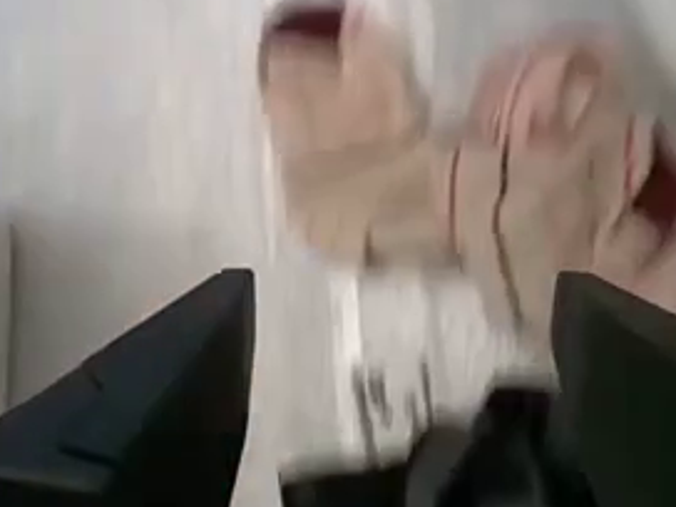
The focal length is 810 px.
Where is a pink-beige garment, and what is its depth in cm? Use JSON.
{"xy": [495, 197], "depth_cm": 31.4}
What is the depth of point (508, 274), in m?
0.314
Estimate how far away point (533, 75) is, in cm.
32.5
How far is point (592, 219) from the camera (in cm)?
30.6
